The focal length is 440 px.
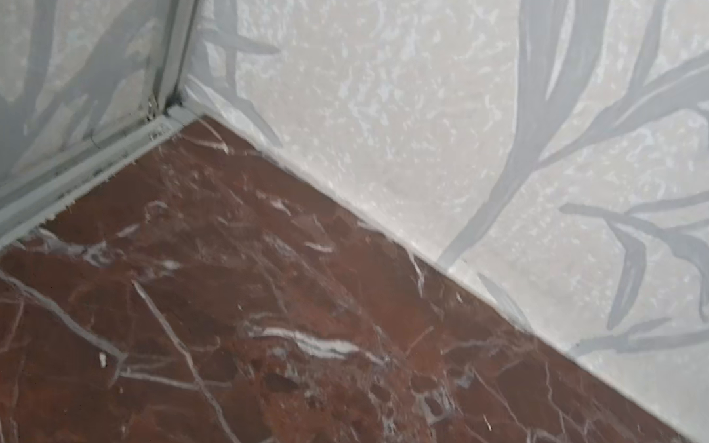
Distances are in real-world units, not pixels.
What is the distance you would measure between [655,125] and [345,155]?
0.31m

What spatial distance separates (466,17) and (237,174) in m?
0.27

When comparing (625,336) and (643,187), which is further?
(625,336)

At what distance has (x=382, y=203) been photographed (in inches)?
21.46

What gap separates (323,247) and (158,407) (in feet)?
0.73

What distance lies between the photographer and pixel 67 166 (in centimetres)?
42.9

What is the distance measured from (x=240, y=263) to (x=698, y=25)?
438 millimetres

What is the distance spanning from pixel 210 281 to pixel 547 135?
1.175 feet

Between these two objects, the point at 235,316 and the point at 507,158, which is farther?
the point at 507,158

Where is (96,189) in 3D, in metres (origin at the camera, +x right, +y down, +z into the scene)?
(-0.213, -0.023, 0.360)

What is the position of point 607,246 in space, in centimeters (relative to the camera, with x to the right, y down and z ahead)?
(28.2, 2.8, 50.6)

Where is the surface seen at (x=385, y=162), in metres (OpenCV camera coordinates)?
(0.035, -0.062, 0.525)

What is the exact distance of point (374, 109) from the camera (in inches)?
19.68

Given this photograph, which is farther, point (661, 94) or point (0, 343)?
point (661, 94)

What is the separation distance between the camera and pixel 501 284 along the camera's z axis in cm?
56.0

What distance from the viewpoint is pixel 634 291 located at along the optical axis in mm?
521

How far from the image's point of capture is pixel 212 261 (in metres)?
0.37

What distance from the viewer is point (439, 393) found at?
0.40m

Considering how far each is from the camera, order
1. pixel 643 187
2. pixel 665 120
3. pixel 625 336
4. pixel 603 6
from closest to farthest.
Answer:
pixel 603 6
pixel 665 120
pixel 643 187
pixel 625 336

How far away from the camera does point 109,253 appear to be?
1.071 feet

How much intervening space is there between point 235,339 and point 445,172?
0.30m

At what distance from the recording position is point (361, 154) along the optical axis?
1.731ft

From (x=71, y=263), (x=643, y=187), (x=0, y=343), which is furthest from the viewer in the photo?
(x=643, y=187)
